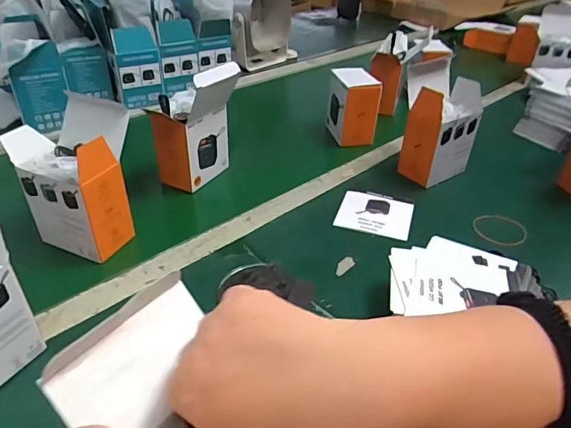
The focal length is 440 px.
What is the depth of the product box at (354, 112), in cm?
80.1
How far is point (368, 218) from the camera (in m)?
0.619
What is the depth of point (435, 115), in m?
0.637
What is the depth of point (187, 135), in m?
0.594
